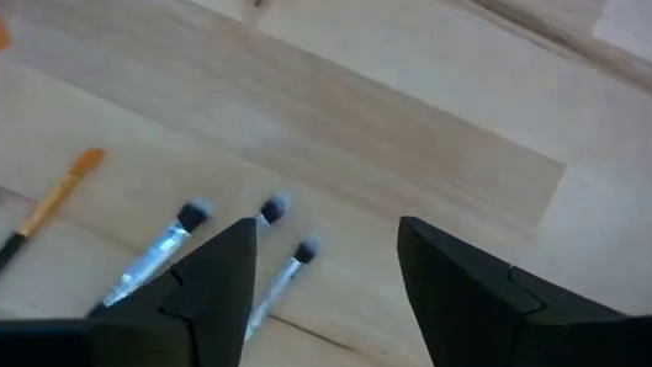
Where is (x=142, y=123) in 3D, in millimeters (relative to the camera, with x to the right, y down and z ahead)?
(-66, -21, 138)

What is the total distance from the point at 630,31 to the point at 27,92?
0.213 metres

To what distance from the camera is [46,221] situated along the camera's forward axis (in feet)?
0.465

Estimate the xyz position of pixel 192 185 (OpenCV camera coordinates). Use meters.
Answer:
(-0.049, 0.001, 0.143)

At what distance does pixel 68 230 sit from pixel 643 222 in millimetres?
213

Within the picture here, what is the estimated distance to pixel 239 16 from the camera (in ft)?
0.441

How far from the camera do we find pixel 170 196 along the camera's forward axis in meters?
0.143

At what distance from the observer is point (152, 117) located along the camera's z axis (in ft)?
0.454

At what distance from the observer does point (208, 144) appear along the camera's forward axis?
0.141 metres

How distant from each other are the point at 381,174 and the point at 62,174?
0.117 meters

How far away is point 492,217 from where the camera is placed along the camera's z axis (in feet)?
0.496

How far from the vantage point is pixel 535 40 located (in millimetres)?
141

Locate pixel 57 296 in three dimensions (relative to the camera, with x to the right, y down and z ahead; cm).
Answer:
(-10.3, 4.3, 14.7)

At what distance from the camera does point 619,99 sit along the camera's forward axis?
146 mm

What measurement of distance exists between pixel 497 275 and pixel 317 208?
0.080m

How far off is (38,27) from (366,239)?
5.49 inches

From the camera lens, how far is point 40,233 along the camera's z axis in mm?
142

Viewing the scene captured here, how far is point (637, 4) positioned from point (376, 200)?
111mm
